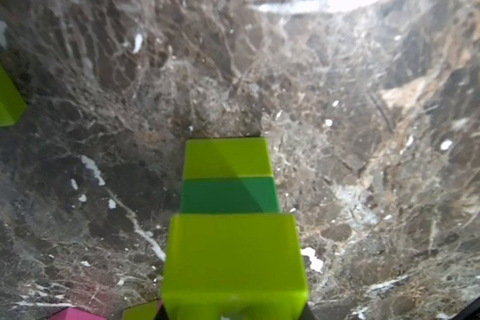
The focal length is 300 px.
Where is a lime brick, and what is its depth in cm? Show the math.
Pixel: (217, 158)
Edge pixels: (185, 160), (269, 157)
Apparent size = sqrt((269 - 185)^2 + (160 - 157)^2) = 84 px
Actual size: about 3.1 cm
Distance = focal length * actual size / apparent size = 300 * 3.1 / 84 = 11.1 cm
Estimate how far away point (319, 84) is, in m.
0.104
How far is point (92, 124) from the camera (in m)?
0.112
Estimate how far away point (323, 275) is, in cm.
19.7
